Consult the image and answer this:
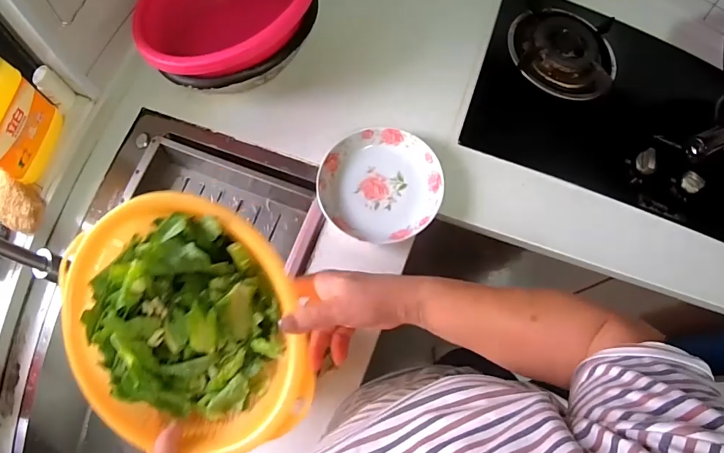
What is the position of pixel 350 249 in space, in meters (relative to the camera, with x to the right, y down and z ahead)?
(-0.016, 0.032, 0.622)

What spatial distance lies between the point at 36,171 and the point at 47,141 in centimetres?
5.8

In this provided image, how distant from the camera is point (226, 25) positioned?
0.602 meters

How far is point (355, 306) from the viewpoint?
386mm

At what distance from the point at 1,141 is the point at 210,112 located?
384mm

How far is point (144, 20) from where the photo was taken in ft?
2.105

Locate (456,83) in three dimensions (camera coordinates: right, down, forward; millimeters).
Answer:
(164, -251, 749)

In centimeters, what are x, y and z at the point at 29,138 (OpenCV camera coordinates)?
(-57.7, -13.9, 60.9)

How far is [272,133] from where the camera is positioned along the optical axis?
704mm

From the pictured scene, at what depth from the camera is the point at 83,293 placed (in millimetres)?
419

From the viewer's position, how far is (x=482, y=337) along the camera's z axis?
385mm

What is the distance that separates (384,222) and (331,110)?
0.227 m

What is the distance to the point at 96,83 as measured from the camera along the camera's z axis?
705 mm

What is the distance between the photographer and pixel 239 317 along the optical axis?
17.77 inches

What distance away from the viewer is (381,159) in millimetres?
657
